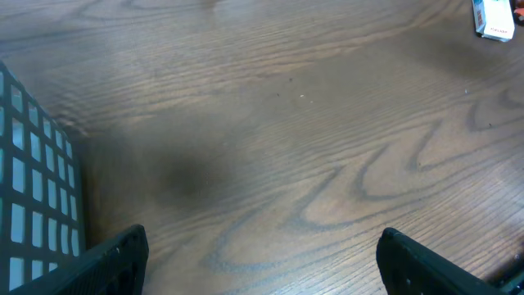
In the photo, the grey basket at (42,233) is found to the left of the gripper.
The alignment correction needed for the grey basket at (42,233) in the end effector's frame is 6.6 inches to the left and 3.0 inches down.
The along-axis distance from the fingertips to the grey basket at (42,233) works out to 3.2 inches.
